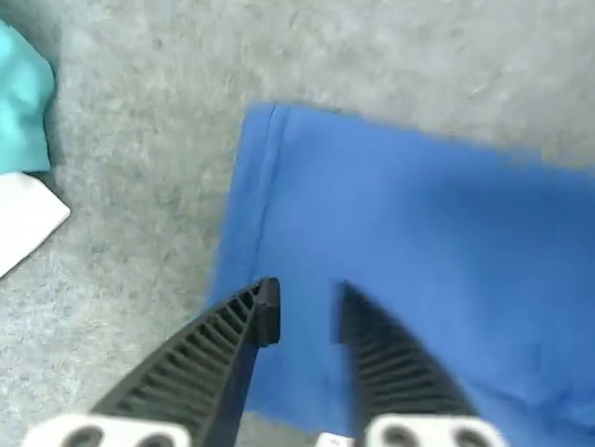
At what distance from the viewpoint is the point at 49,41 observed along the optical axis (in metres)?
0.230

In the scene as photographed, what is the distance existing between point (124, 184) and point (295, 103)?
0.316ft

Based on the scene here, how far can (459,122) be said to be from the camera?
0.189 m

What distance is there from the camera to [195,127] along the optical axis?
0.700 feet

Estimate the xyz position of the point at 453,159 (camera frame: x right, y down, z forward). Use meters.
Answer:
(0.069, -0.028, 0.189)

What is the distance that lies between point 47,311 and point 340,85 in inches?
7.56

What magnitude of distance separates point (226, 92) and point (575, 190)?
6.40 inches

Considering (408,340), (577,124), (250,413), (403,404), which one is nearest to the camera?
(403,404)

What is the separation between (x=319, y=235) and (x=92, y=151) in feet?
0.412

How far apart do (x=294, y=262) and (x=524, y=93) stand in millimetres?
126

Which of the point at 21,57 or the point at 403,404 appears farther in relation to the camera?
the point at 21,57

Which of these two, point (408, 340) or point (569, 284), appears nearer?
point (408, 340)

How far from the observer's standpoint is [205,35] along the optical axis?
213 millimetres

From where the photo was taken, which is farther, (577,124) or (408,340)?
(577,124)

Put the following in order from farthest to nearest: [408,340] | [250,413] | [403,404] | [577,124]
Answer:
[250,413] → [577,124] → [408,340] → [403,404]

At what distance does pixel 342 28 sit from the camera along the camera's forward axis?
0.653ft

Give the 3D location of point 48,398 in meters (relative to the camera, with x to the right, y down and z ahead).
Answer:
(-0.132, 0.093, 0.232)

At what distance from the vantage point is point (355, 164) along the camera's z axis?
0.198 m

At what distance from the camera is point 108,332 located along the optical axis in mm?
224

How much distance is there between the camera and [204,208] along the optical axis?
0.212 metres

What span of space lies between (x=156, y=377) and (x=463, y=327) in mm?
145

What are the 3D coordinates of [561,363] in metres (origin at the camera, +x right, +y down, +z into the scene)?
(0.112, 0.059, 0.179)

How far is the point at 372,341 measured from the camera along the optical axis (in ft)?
0.336
